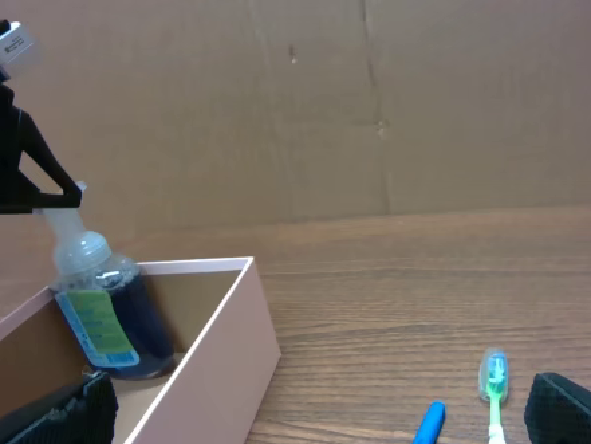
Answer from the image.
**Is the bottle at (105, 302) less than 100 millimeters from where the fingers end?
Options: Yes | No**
No

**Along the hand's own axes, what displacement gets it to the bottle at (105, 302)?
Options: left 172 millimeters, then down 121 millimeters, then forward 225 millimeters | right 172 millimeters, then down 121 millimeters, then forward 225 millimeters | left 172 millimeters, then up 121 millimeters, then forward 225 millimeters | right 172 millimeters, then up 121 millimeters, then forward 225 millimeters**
left 172 millimeters, then down 121 millimeters, then forward 225 millimeters

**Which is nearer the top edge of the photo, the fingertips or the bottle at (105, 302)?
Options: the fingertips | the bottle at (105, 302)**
the bottle at (105, 302)

